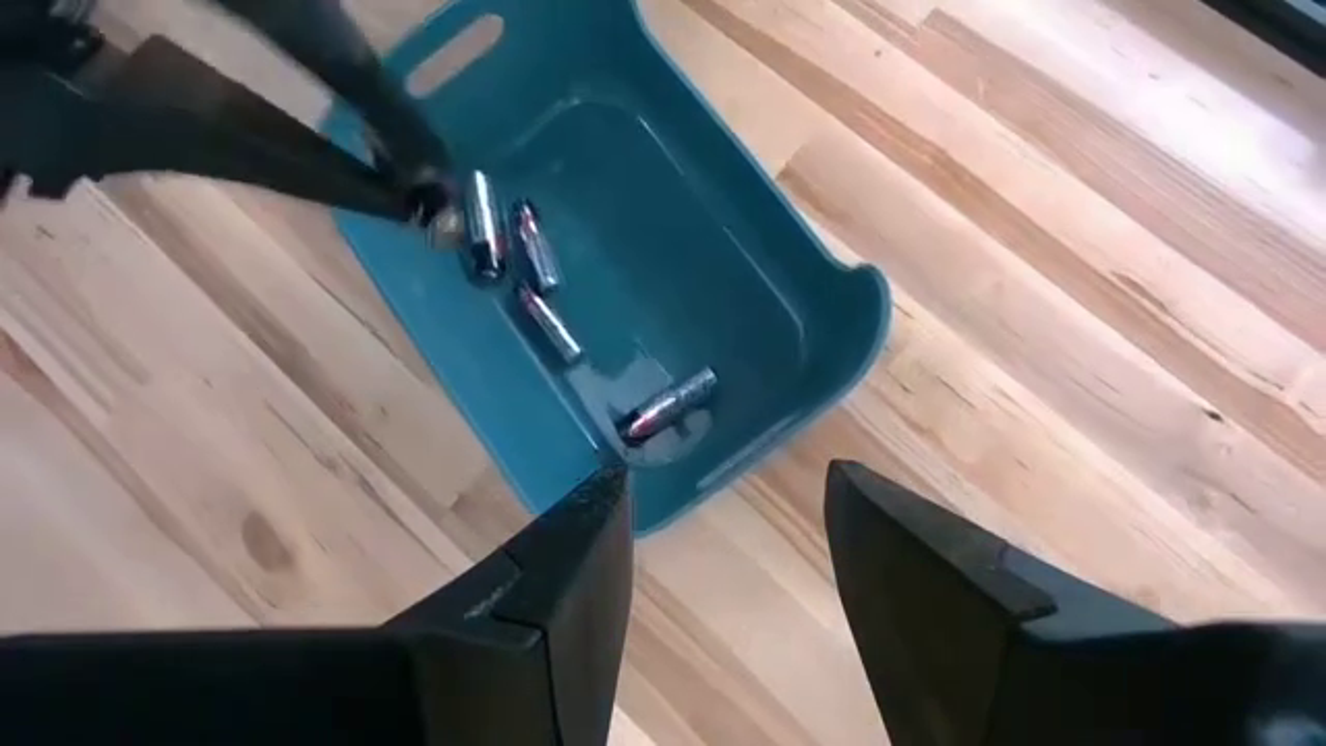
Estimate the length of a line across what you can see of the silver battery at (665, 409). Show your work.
True size ≈ 5.1 cm
Endpoints: (620, 435), (717, 380)
Apparent size = √((717 − 620)² + (435 − 380)²) = 112 px
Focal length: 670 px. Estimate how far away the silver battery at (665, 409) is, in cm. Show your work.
Depth = focal length × true size ÷ apparent size = 670 × 5.1 ÷ 112 = 30.5 cm
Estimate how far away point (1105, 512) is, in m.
0.284
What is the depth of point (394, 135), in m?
0.175
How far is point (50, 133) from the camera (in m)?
0.141
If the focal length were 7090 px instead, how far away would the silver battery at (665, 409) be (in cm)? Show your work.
Depth = focal length × true size ÷ apparent size = 7090 × 5.1 ÷ 112 = 322.8 cm
